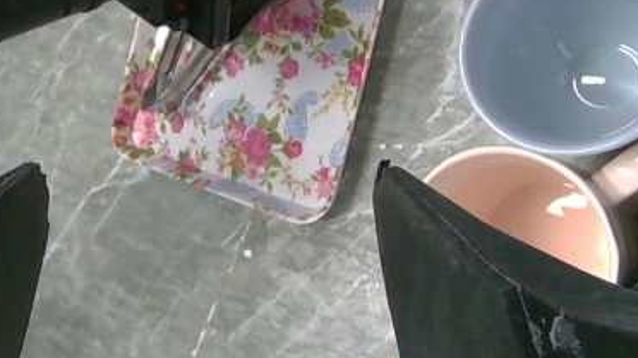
<question>After a 0.08m push forward along its pointing axis, is the end effector still shy of the light blue mug @ (x=585, y=31)?
[A] No
[B] Yes</question>
<answer>B</answer>
<question>How far is the light blue mug @ (x=585, y=31) laterally from where the fingertips are?
[A] right by 0.16m
[B] left by 0.16m</question>
<answer>A</answer>
